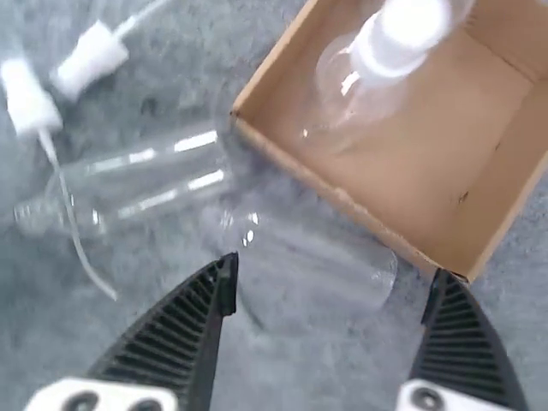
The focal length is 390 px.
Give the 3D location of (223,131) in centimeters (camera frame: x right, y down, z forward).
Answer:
(-3.8, -4.8, 24.6)

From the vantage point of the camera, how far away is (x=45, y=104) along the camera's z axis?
0.223 meters

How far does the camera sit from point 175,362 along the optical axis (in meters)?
0.087

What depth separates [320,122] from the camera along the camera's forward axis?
10.18 inches

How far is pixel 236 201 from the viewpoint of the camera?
0.244 m

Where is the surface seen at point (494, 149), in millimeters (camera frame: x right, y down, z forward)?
(148, -40, 271)

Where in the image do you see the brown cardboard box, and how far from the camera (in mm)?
[360, 210], 213 mm

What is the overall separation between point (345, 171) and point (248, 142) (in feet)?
0.220

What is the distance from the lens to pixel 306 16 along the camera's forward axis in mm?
210

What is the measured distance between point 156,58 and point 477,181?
0.228m

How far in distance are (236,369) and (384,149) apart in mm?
171

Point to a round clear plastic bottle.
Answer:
(300, 294)

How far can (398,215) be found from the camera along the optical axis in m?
0.264

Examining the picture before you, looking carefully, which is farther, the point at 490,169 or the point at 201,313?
the point at 490,169

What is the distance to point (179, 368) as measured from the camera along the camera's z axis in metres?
0.086

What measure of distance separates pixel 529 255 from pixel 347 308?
0.448 ft

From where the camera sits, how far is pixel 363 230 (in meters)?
0.254

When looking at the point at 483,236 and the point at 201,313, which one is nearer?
the point at 201,313
